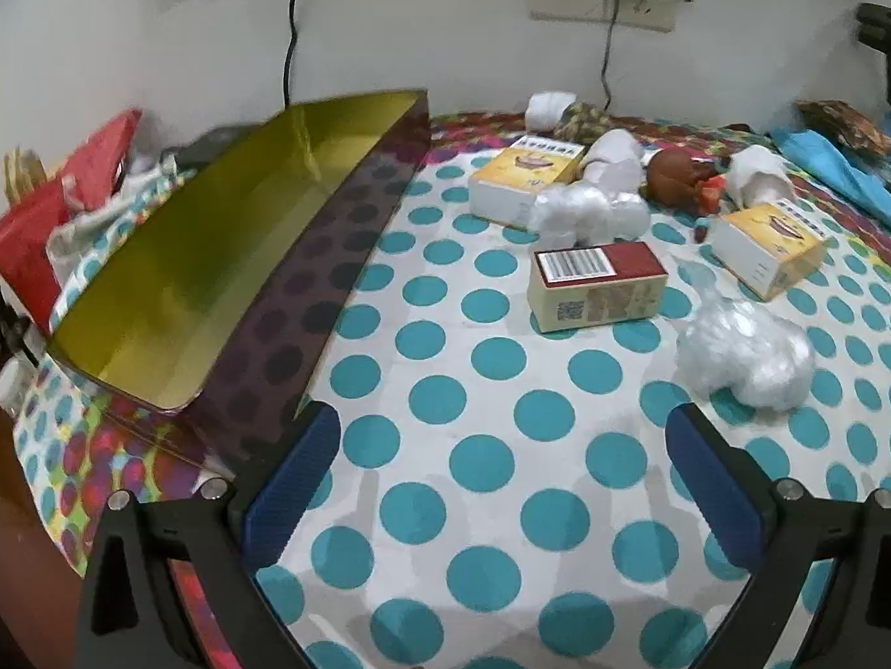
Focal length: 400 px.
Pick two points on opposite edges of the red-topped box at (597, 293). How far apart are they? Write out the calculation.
Physical span: about 3.8 cm
Endpoints: (593, 246), (601, 323)
Span in pixels = sqrt((601 - 593)^2 + (323 - 246)^2) = 77 px
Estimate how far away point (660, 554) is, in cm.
10.8
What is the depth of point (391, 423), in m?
0.153
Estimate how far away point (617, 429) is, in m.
0.150
